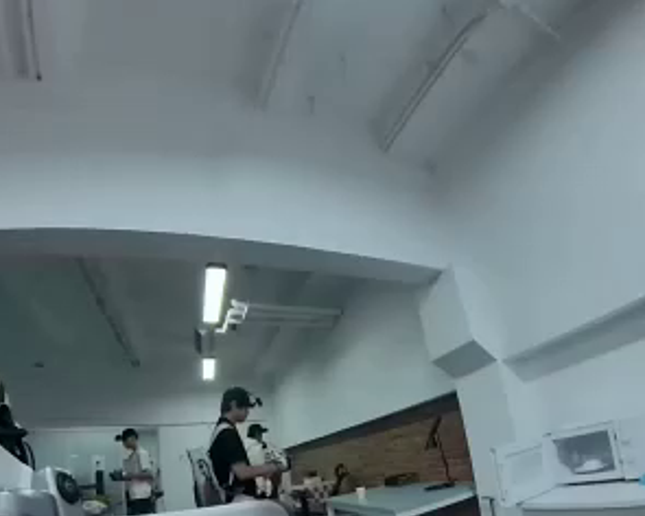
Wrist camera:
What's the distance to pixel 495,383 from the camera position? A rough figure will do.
167 cm
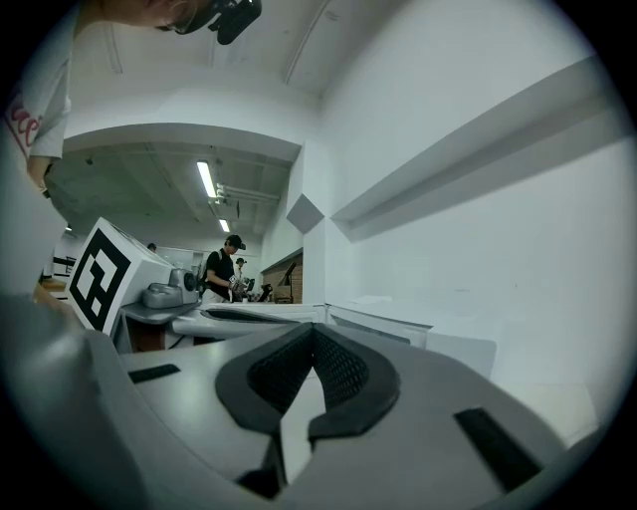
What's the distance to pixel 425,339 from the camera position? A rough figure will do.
19 cm
